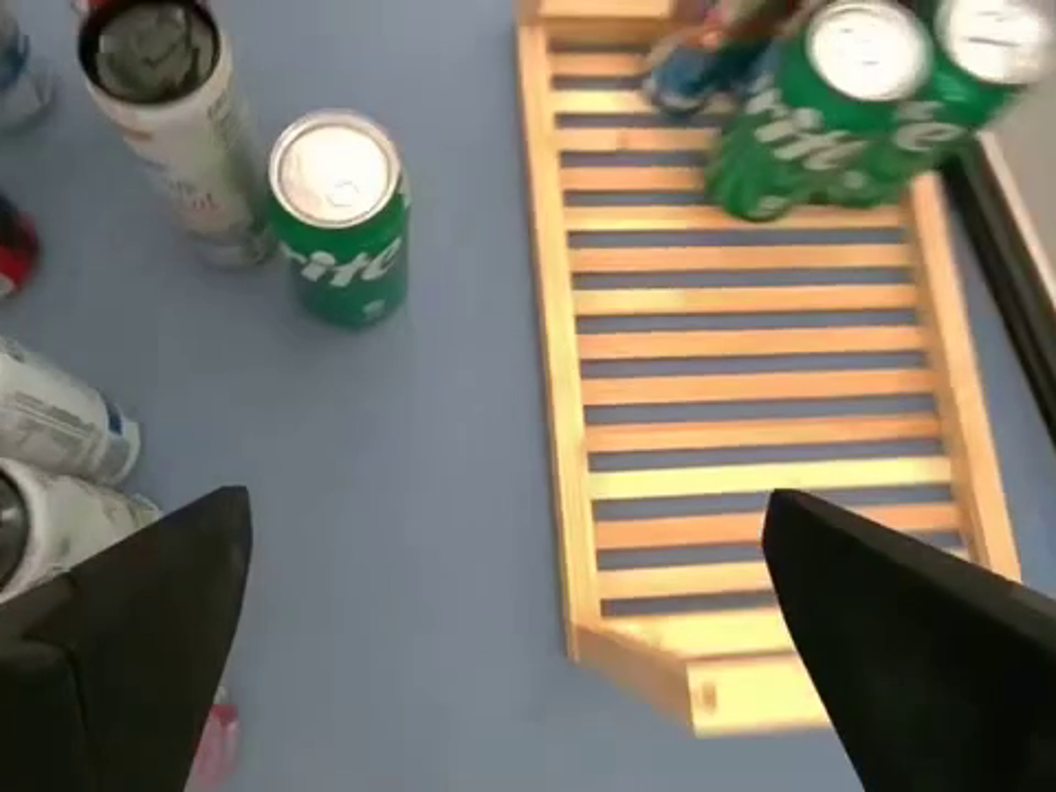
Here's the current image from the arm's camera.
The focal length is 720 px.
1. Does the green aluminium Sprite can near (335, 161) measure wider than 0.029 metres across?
yep
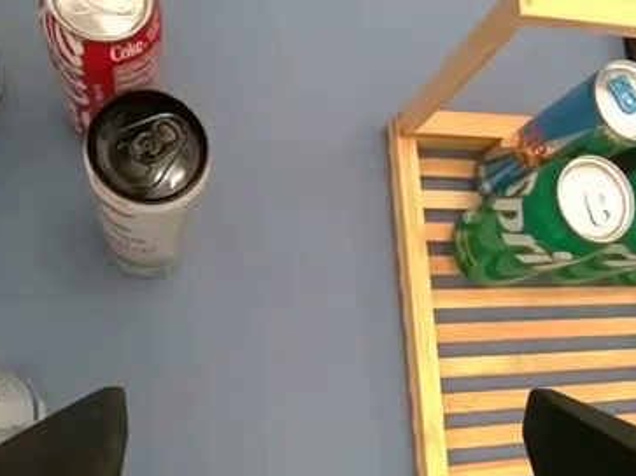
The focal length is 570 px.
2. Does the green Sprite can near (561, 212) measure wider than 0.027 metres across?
yep
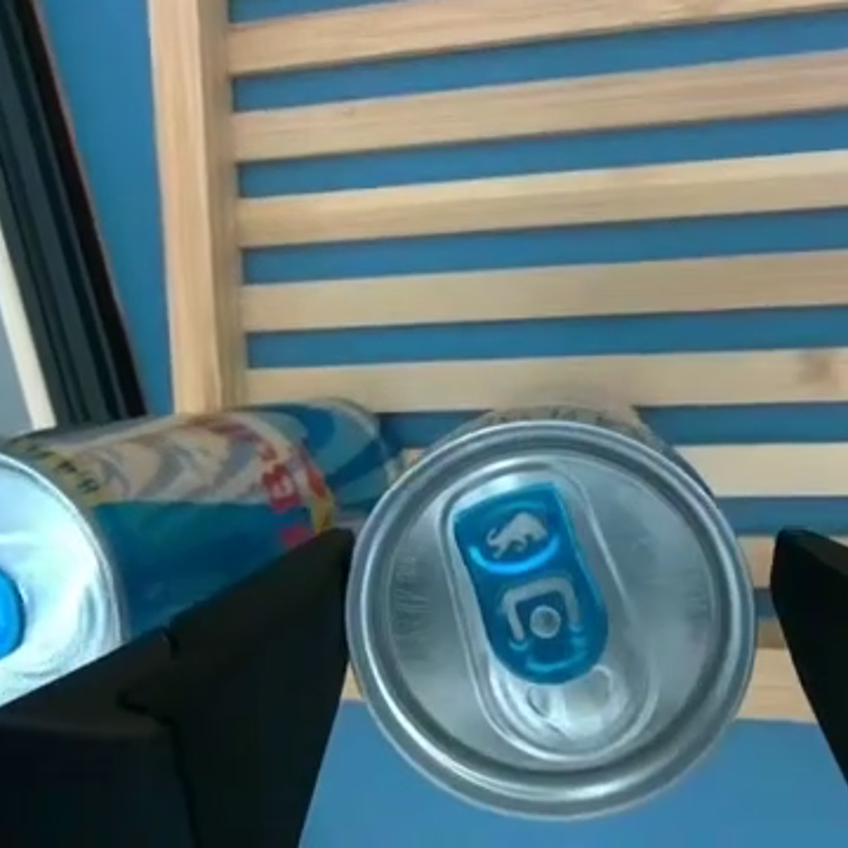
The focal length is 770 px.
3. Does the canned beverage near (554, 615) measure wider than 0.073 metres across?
nope
